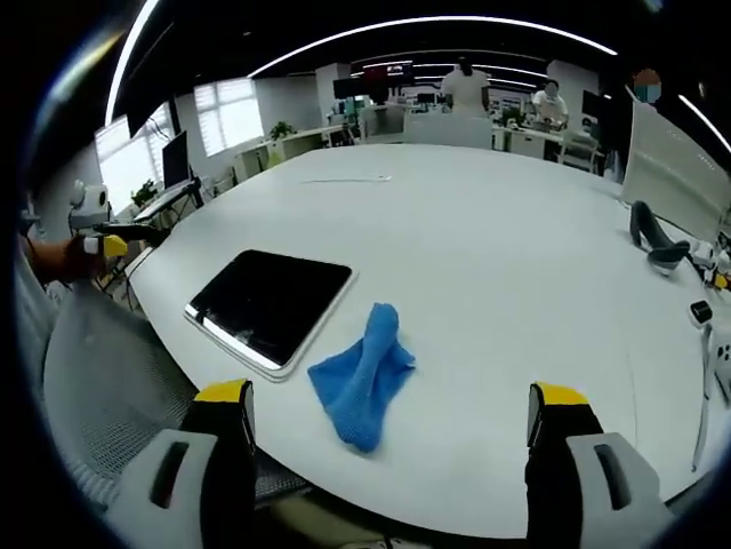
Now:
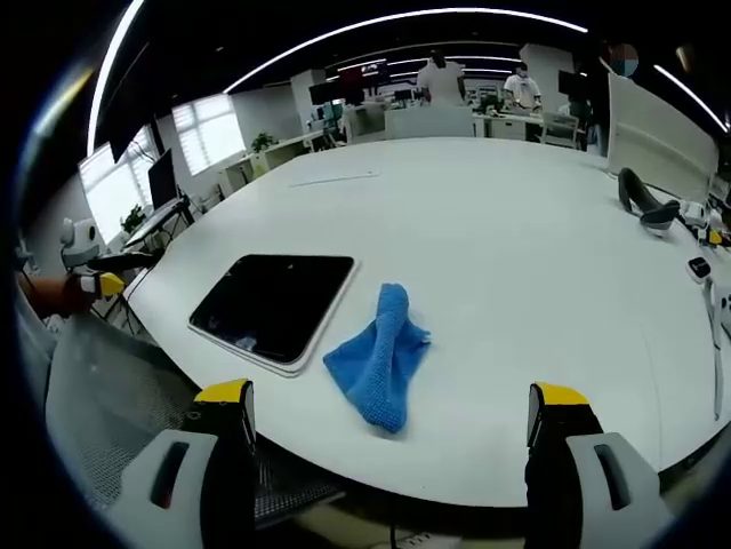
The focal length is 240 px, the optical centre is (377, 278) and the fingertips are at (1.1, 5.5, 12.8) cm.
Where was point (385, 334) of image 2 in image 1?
[370, 356]
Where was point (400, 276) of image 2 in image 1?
[394, 293]
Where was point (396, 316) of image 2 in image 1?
[383, 338]
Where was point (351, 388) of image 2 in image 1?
[331, 404]
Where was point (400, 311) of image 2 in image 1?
[388, 334]
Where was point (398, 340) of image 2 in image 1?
[382, 363]
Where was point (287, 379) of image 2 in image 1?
[272, 383]
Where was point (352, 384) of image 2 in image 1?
[332, 401]
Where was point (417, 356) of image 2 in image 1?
[400, 380]
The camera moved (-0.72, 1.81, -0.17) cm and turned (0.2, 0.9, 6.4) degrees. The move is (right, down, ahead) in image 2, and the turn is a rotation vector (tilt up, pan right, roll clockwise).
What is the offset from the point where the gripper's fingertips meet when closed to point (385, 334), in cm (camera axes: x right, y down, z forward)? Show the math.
Match in image 1: (370, 356)
Lens distortion: too large to triangulate
Depth ~ 17.4 cm
Right of the camera = (x - centre x) * depth / focal length = (385 - 377) * 17.4 / 240 = 0.6 cm
Down from the camera = (y - centre y) * depth / focal length = (334 - 278) * 17.4 / 240 = 4.1 cm
Offset = (right, down, depth) - fingertips = (0.6, 4.1, 17.4) - (1.1, 5.5, 12.8) = (-0.5, -1.4, 4.6) cm
Between the fingers? no
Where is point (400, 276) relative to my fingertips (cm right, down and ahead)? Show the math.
Match in image 1: (394, 293)
Lens distortion: small
Without the rotation = (394, 293) rotated by (-0.2, -0.9, -6.4) degrees = (392, 292)
Disparity in y = 292 - 276 = 16 px
Pixels from centre = 292 - 278 = 14 px
Depth = (focal length * move down - pixels from centre * move ahead) / disparity = (240 * 1.81 - 14 * (-0.17)) / 16 = (434.4 - (-2.38)) / 16 = 436.78 / 16 = 27.3 cm
Right of the camera = (x - centre x) * depth / focal length = (400 - 377) * 27.3 / 240 = 2.6 cm
Down from the camera = (y - centre y) * depth / focal length = (276 - 278) * 27.3 / 240 = -0.2 cm
Offset = (right, down, depth) - fingertips = (2.6, -0.2, 27.3) - (1.1, 5.5, 12.8) = (1.5, -5.7, 14.5) cm
Between the fingers? no
